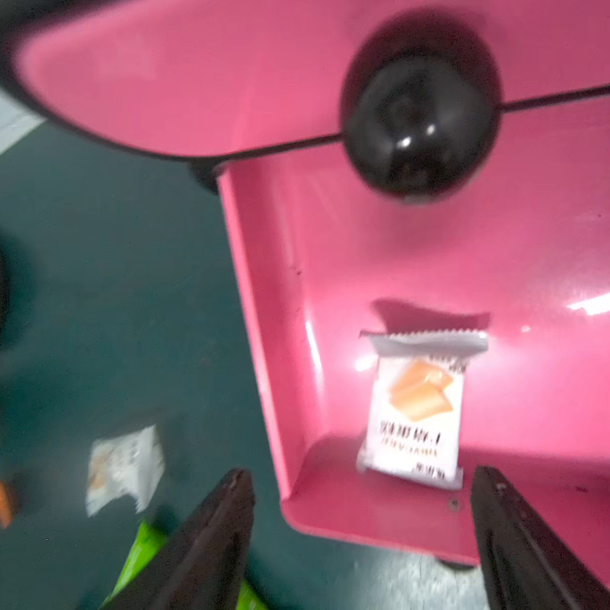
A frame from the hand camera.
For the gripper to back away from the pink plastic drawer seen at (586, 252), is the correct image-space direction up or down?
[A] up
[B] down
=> B
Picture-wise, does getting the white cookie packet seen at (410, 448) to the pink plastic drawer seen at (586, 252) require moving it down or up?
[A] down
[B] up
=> B
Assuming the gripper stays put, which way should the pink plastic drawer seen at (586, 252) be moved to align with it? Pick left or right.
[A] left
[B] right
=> A
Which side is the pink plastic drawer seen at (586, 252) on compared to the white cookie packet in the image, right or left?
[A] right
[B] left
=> A
